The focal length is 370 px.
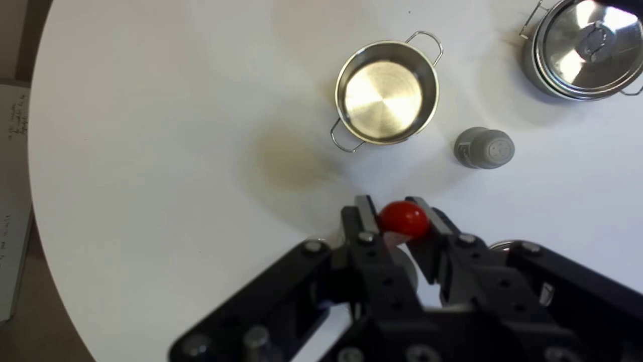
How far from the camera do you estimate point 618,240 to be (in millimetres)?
408

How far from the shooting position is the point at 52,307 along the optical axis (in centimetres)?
137.4

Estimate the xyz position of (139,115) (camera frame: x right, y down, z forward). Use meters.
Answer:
(-0.230, -0.084, 0.464)

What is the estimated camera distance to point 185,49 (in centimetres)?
44.8

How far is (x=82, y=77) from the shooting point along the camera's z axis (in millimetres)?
470

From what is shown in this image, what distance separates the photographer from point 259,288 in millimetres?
103

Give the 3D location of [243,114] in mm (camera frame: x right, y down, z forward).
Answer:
(-96, -82, 446)

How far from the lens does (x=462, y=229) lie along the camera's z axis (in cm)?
42.6

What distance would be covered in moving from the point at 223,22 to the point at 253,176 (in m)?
0.186

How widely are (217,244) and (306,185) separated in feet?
0.452

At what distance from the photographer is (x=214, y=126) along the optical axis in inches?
17.82

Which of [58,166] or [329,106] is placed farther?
[58,166]

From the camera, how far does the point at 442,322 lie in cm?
9.3

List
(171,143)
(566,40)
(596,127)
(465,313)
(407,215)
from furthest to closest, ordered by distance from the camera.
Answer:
(171,143), (596,127), (566,40), (407,215), (465,313)

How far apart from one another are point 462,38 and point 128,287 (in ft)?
1.689

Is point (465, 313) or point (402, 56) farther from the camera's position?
point (402, 56)

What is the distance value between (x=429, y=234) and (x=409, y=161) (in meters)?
0.296

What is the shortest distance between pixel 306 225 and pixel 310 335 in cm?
33.3

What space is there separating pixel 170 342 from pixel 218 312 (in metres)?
0.469

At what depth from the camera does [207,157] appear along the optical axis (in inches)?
18.00

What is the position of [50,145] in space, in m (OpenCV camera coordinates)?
(-0.358, -0.048, 0.486)

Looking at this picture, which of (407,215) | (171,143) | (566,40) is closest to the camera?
(407,215)

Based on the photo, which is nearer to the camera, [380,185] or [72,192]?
[380,185]
